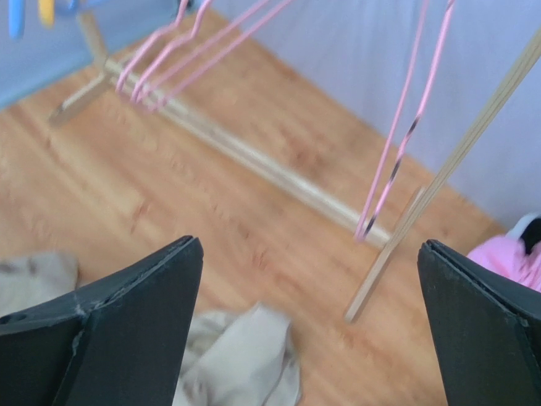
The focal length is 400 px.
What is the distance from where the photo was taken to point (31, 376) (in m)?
0.064

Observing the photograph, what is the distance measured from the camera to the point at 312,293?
1.960ft

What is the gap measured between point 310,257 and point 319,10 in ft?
1.396

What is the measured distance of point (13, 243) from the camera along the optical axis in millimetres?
619

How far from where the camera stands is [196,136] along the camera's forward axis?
0.731m

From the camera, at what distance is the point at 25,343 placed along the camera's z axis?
0.063 meters

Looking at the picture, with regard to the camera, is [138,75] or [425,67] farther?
[138,75]

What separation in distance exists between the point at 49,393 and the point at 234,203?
1.967 ft

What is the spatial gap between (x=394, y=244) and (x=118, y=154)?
480mm

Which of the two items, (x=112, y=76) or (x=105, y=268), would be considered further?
(x=112, y=76)

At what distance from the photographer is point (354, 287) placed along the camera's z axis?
0.605 m

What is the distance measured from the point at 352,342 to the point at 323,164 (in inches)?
12.17

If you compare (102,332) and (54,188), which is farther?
(54,188)

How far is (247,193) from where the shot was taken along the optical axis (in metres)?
0.678

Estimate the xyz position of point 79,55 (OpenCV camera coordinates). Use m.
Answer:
(-0.377, -0.293, 0.829)

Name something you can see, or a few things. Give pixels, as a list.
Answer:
- pink hanger (400,154)

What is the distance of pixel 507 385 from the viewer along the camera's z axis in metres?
0.076

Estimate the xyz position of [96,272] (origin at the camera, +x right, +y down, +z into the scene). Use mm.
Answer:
(-249, 101, 602)
